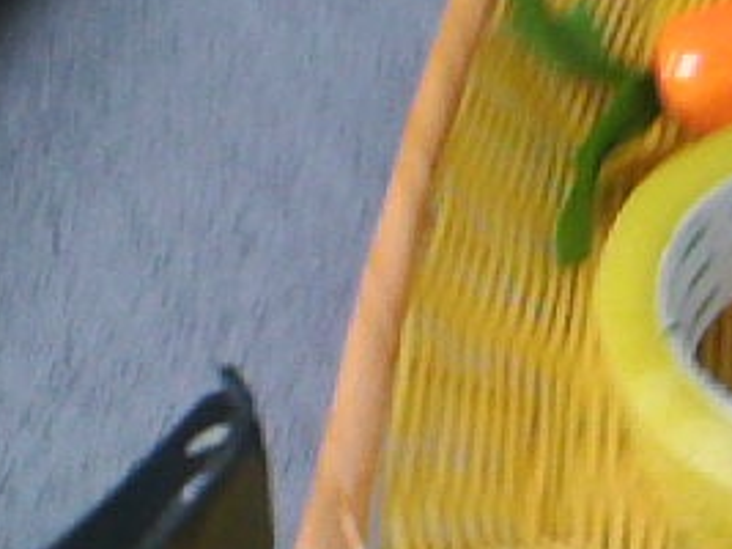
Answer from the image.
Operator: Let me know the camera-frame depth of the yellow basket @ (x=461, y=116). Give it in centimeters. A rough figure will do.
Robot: 37 centimeters
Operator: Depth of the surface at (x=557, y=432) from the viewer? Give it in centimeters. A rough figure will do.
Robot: 36 centimeters
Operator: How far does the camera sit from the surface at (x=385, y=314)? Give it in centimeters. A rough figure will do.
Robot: 33 centimeters
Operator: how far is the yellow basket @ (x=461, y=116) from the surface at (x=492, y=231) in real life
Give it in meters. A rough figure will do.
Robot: 0.03 meters
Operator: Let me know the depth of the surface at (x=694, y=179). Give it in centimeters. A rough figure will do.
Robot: 34 centimeters
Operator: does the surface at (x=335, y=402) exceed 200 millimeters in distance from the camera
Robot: yes
